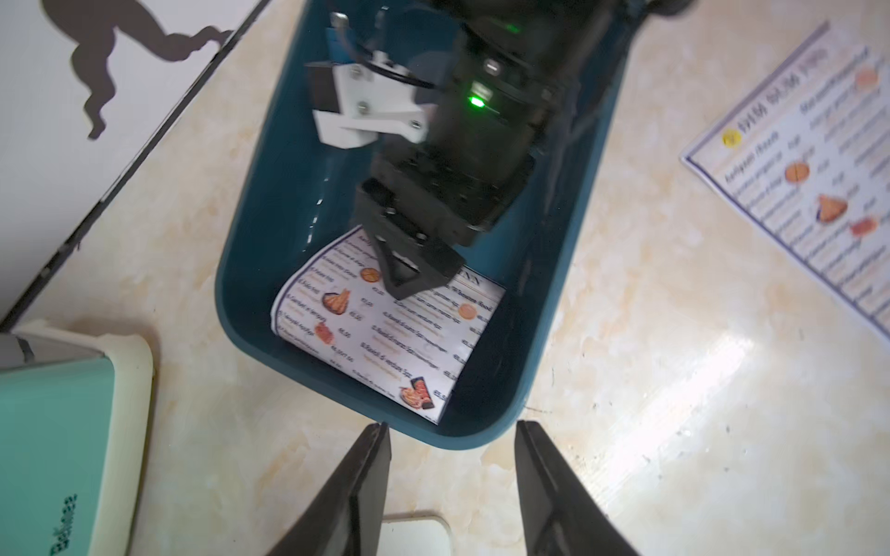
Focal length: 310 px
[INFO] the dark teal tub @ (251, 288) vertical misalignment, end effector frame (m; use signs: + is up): -0.04
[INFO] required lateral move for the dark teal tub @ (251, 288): left
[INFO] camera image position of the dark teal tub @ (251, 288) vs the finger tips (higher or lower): higher
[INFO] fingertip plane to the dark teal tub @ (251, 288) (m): 0.16
